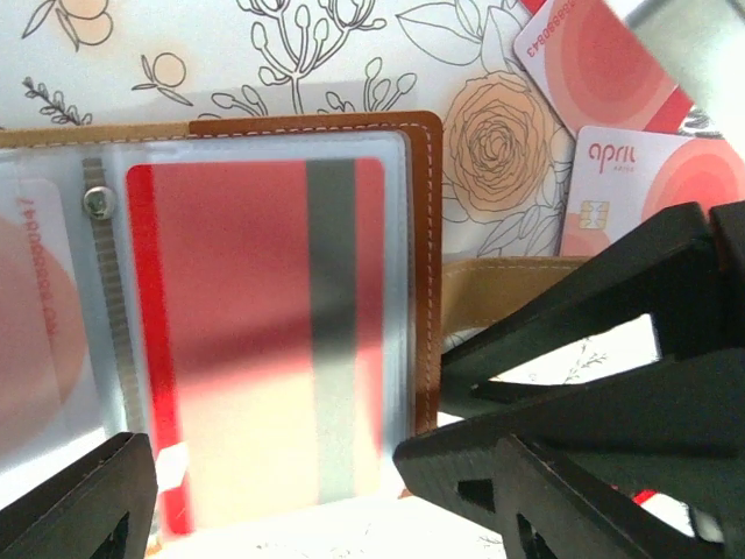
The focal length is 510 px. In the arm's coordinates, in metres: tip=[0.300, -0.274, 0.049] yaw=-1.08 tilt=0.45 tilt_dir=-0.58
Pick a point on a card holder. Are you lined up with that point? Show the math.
Card holder: at (162, 280)
Where the gripper would land: (285, 403)
Error right in the picture ≈ -0.025 m
Error up in the picture ≈ 0.032 m
Picture right, in the arm's axes = (cos(yaw), sin(yaw)) = (cos(-1.08), sin(-1.08)) = (0.471, -0.882)
Picture up, in the arm's axes = (-sin(yaw), cos(yaw)) = (0.882, 0.471)
Move = error right · picture right + error up · picture up = -0.025 · (0.471, -0.882) + 0.032 · (0.882, 0.471) = (0.016, 0.037) m
Target = tip + move = (0.300, -0.274) + (0.016, 0.037) = (0.316, -0.237) m
Distance to move = √(0.016² + 0.037²) = 0.040 m
Lined up (within 0.02 m)? 0.040 ≥ 0.02, so no
